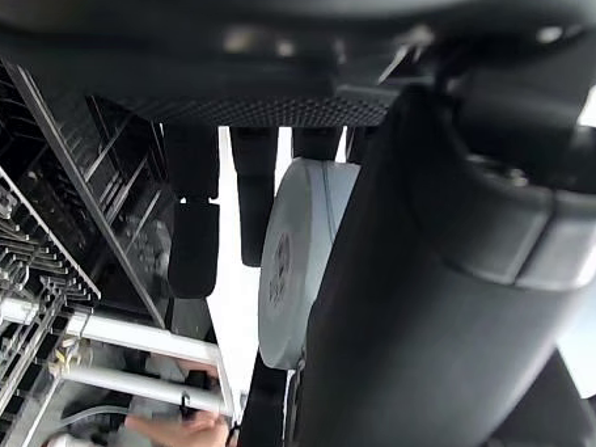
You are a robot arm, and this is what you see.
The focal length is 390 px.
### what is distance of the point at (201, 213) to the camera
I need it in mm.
150

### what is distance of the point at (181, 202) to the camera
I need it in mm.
149

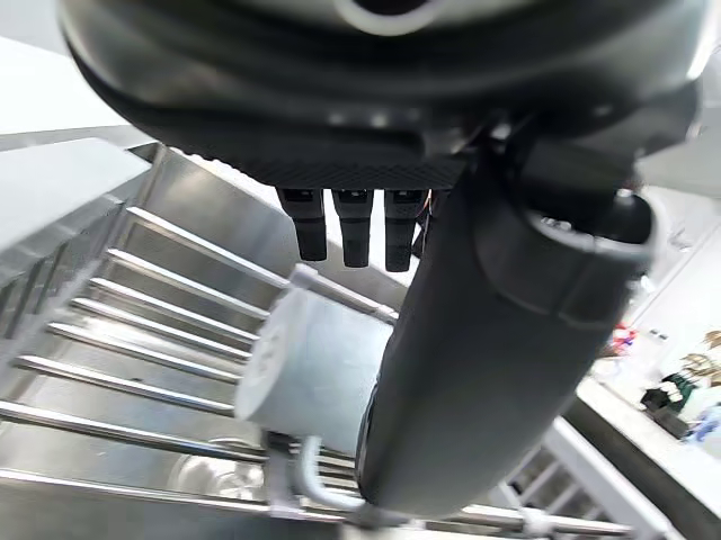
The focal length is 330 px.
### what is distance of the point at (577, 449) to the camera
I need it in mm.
259

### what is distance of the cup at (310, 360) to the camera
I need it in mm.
169

